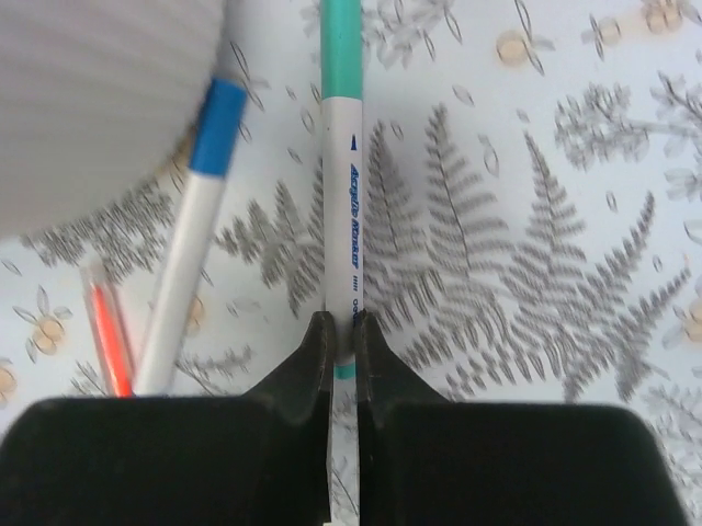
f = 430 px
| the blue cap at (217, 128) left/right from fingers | Left by 4 centimeters. |
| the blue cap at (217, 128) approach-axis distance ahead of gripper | 4 centimeters. |
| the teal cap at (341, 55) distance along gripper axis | 5 centimeters. |
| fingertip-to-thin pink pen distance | 9 centimeters. |
